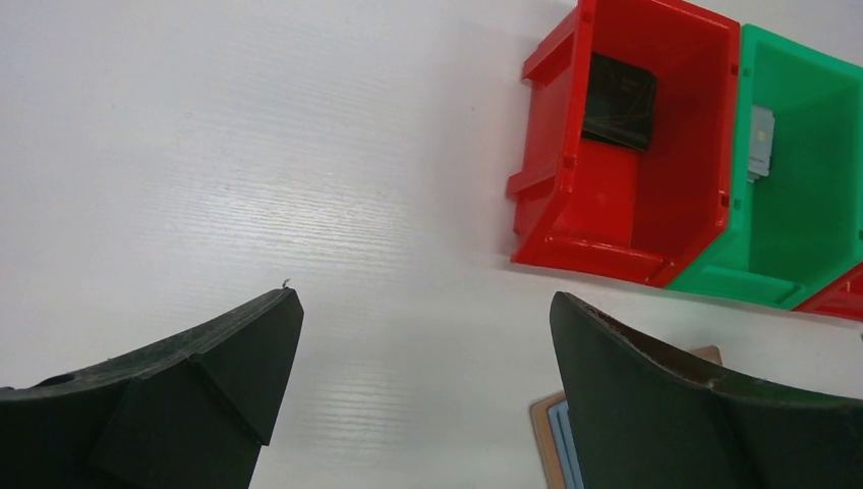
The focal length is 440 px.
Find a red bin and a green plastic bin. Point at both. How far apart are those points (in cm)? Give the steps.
Red bin: pixel (621, 208), depth: about 34.2 cm
Green plastic bin: pixel (789, 245), depth: about 34.6 cm
Gap across the image: about 13.9 cm
Depth gap = 34.6 - 34.2 = 0.4 cm
Distance = sqrt(gap across the image^2 + depth gap^2) = sqrt(13.9^2 + 0.4^2) = 13.9 cm
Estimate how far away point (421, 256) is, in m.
0.300
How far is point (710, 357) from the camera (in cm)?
36.0
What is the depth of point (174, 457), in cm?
8.0
